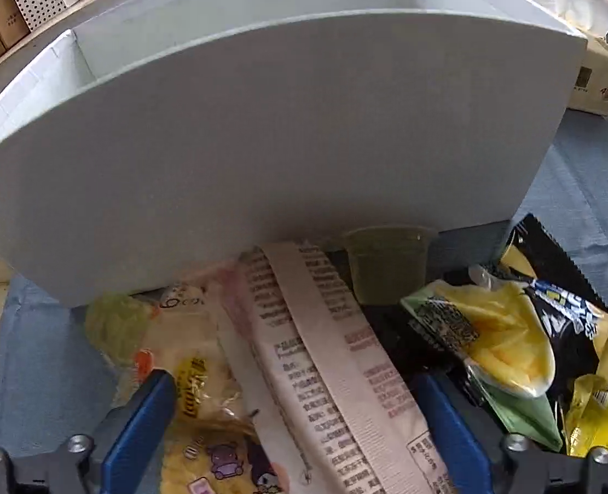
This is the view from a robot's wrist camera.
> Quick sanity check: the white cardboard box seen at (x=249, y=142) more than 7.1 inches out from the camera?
Nope.
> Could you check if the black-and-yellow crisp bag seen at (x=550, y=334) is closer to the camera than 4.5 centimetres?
Nope.
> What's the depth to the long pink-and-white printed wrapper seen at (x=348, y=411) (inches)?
3 inches.
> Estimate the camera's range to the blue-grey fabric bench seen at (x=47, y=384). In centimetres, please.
15 centimetres.
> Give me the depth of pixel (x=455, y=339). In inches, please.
4 inches.
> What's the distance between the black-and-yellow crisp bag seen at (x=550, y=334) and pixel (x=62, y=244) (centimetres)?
20 centimetres.
